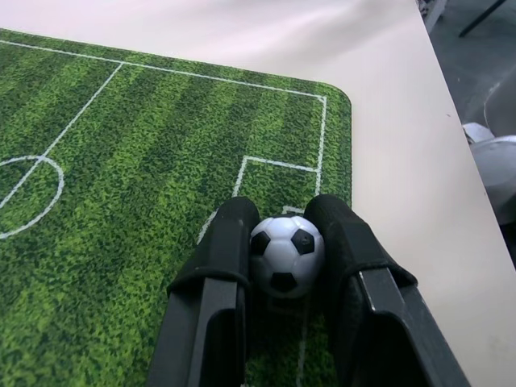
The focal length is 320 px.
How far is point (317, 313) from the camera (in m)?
0.08
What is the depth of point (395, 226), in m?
0.11
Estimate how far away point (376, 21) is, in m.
0.20
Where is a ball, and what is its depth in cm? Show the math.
Location: (287, 245)
Opposite edges: (287, 217), (287, 297)
Size in pixels = 297 - 217 = 80 px
Real size ~ 2.0 cm
Distance from the camera = focal length * real size / size in pixels = 320 * 2.0 / 80 = 8.0 cm
